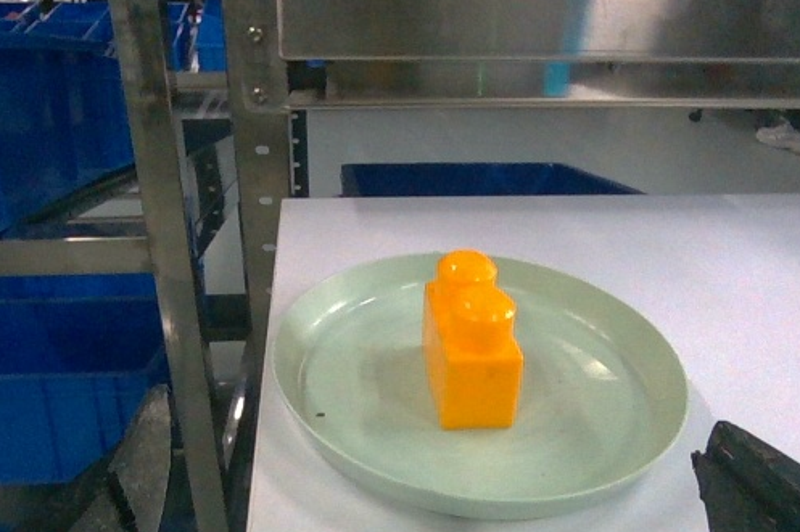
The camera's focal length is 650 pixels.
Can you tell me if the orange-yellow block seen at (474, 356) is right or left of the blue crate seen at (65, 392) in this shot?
Right
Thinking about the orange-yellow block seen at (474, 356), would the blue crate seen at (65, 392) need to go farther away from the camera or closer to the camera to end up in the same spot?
Closer
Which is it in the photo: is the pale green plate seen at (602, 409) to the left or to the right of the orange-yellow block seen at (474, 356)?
Right
